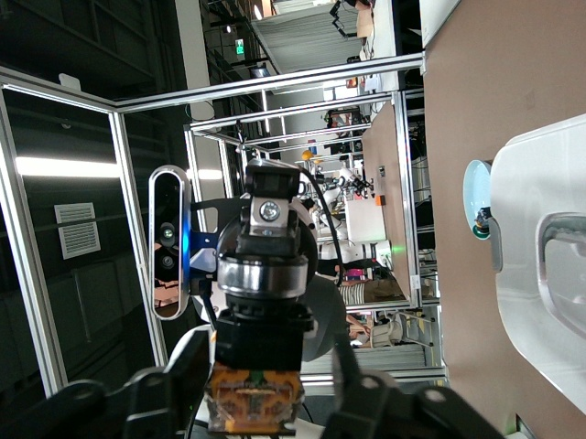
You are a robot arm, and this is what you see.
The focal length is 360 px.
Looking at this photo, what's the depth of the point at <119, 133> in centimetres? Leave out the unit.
138.9
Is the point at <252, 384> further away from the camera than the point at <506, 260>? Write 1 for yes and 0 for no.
0
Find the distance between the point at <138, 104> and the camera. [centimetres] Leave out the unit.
134.9
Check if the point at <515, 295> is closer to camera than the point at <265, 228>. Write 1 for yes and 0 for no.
0
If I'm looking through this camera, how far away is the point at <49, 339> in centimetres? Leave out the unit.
94.3
